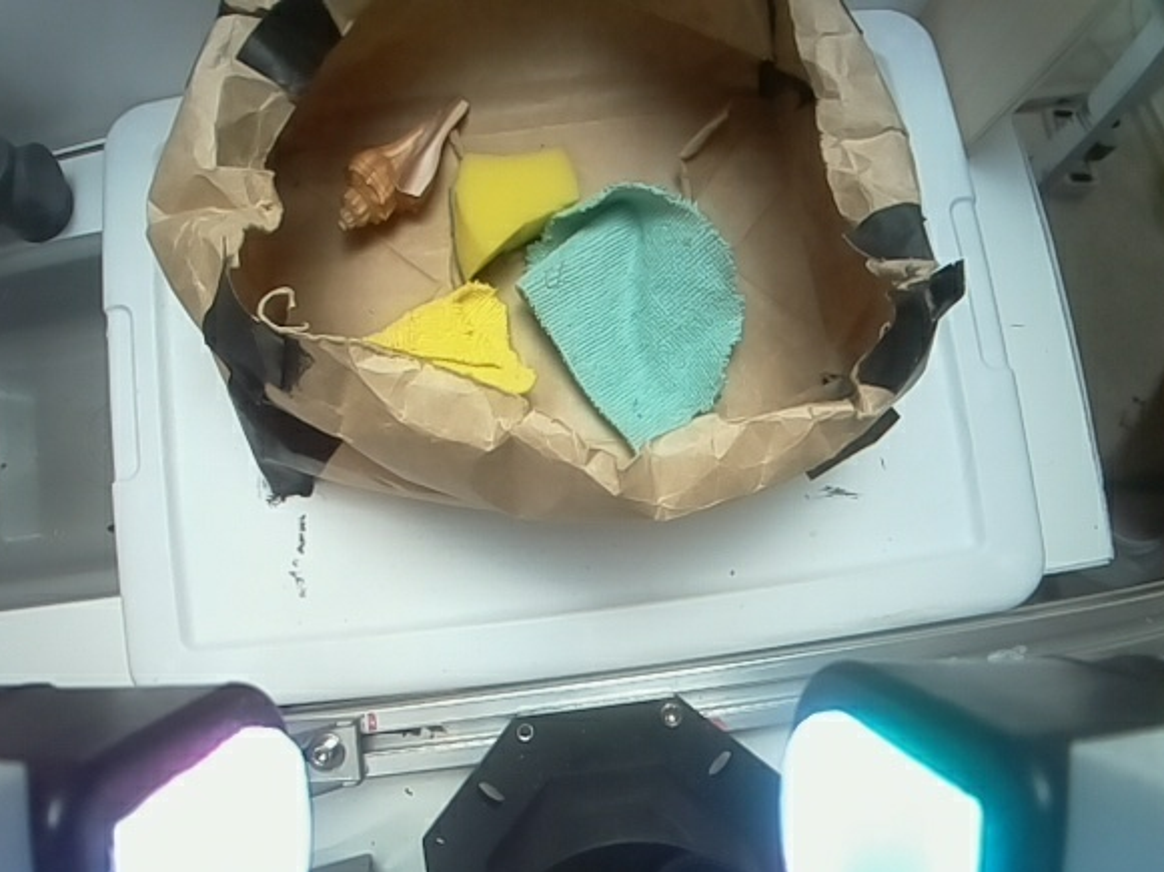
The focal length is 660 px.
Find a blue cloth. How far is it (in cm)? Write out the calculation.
Location: (636, 305)
Edge pixels: (561, 357), (730, 252)
Apparent span = sqrt((730 - 561)^2 + (357 - 252)^2) = 199 px
Real span ≈ 8.4 cm
Distance from the camera = focal length * real span / apparent span = 660 * 8.4 / 199 = 27.9 cm
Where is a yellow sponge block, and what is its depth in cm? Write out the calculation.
Location: (507, 195)
Edge pixels: (453, 215), (556, 213)
Apparent span = sqrt((556 - 453)^2 + (215 - 213)^2) = 103 px
Real span ≈ 4.5 cm
Distance from the camera = focal length * real span / apparent span = 660 * 4.5 / 103 = 28.8 cm
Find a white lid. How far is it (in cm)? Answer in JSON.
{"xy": [571, 584], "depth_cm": 28.7}
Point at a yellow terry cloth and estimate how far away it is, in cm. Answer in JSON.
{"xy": [457, 335], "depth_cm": 29.2}
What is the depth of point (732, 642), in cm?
28.3
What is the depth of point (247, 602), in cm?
29.0
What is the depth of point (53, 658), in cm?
30.7
